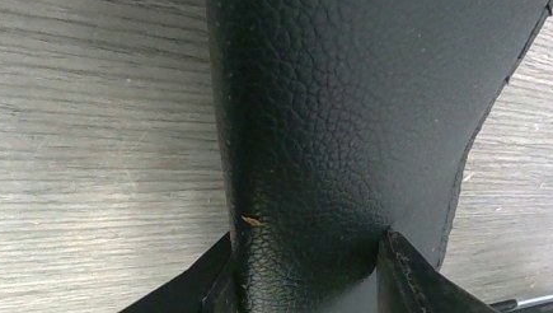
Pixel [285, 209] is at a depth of one hundred seven millimetres.
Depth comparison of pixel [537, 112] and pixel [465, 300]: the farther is pixel [537, 112].
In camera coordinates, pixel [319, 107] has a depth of ninety-six millimetres.
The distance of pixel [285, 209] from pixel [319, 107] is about twenty-two millimetres.
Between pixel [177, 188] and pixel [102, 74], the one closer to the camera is pixel [102, 74].
